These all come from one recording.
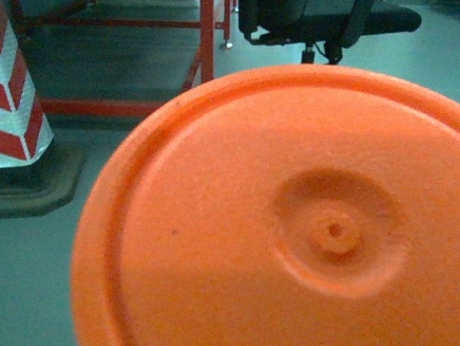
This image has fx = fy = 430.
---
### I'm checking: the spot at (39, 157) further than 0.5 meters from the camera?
yes

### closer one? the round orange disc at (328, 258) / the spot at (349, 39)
the round orange disc at (328, 258)

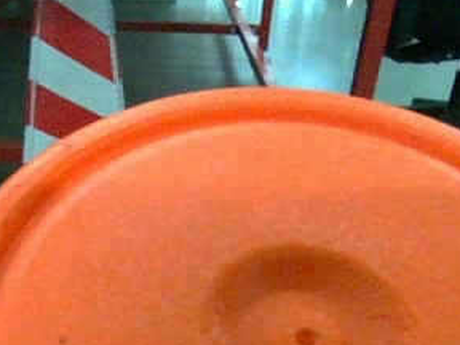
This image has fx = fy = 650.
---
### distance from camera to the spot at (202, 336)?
0.076 meters

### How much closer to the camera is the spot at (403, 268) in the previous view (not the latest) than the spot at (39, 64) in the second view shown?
0.912 meters

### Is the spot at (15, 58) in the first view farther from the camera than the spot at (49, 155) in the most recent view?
yes

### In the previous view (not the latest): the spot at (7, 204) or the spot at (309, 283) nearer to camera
the spot at (309, 283)

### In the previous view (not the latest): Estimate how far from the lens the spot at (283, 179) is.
0.077 meters

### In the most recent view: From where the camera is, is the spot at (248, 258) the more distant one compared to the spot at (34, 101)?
no

